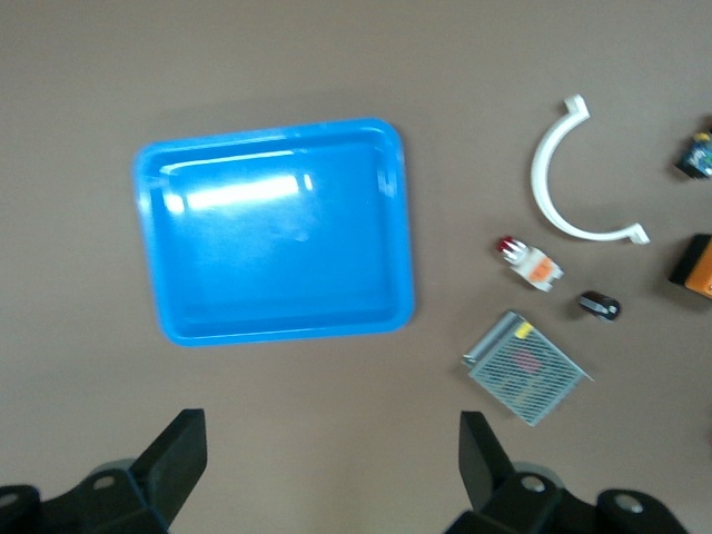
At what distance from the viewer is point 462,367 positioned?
58.9 cm

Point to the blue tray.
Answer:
(278, 229)

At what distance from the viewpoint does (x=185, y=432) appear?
0.133 m

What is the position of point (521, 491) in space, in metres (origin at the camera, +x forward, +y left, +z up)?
(0.101, -0.038, -0.052)

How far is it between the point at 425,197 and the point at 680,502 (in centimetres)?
56.4

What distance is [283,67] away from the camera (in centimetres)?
53.4

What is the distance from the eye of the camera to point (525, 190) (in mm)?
547

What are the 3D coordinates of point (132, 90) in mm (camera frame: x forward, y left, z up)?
(546, 290, 232)

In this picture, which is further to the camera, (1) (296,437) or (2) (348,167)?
(1) (296,437)

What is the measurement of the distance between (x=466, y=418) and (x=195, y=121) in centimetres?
53.4

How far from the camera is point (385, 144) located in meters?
0.518

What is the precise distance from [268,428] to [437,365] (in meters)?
0.257

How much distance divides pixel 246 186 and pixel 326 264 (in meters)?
0.145

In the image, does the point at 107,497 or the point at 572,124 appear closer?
the point at 107,497

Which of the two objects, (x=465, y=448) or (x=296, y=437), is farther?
(x=296, y=437)

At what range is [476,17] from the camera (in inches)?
20.29

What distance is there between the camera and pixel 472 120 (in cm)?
53.5

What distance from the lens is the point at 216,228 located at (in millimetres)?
570
